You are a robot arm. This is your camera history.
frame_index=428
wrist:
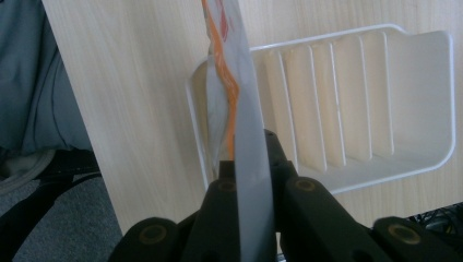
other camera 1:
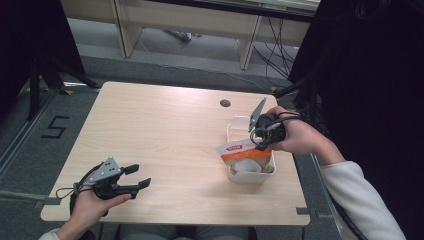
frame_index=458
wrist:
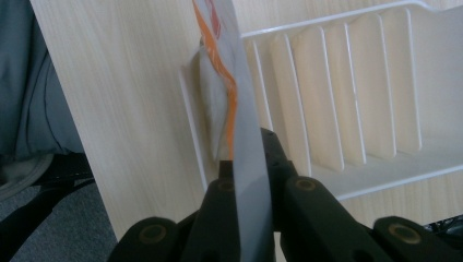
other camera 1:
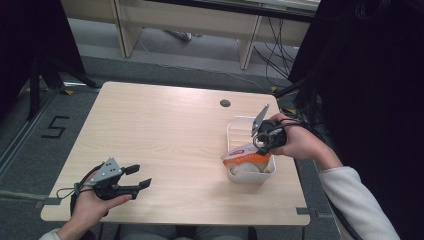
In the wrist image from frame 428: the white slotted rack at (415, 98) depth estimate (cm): 22.9
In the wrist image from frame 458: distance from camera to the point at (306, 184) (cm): 7.5
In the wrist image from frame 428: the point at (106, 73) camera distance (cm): 26.0
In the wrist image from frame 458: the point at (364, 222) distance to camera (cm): 29.5
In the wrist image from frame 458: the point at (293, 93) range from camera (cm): 24.8
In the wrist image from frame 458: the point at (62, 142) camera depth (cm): 33.3
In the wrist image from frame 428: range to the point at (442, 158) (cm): 21.4
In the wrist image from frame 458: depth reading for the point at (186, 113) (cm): 25.0
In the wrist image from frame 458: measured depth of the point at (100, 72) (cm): 23.9
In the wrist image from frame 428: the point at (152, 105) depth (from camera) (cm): 26.9
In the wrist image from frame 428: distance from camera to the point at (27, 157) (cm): 43.6
